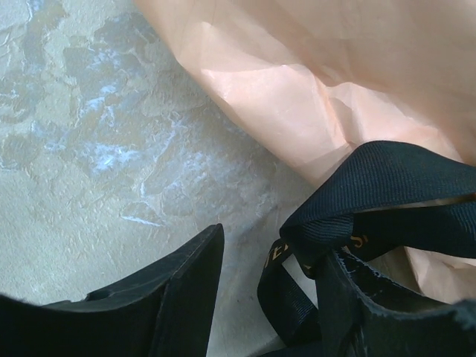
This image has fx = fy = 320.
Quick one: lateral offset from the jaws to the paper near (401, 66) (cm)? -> Just about 5.0 centimeters to the right.
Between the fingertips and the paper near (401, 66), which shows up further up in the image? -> The paper near (401, 66) is further up in the image.
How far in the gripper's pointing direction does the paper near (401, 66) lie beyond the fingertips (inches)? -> Looks like 1.1 inches.
